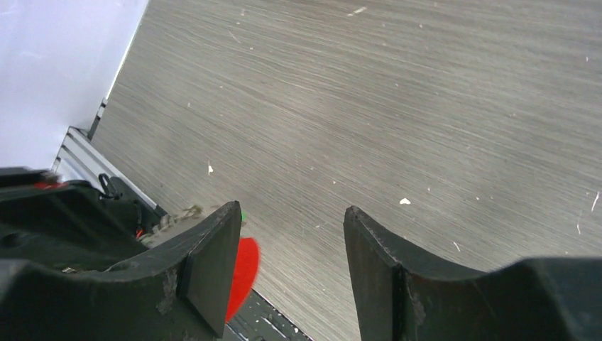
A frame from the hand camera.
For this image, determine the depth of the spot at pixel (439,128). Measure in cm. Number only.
32.0
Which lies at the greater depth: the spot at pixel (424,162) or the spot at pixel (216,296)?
spot at pixel (424,162)
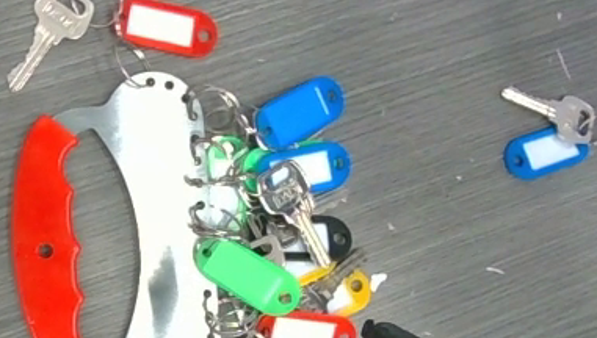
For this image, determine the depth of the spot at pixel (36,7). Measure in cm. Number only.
29.2
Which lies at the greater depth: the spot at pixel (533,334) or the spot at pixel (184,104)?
spot at pixel (533,334)
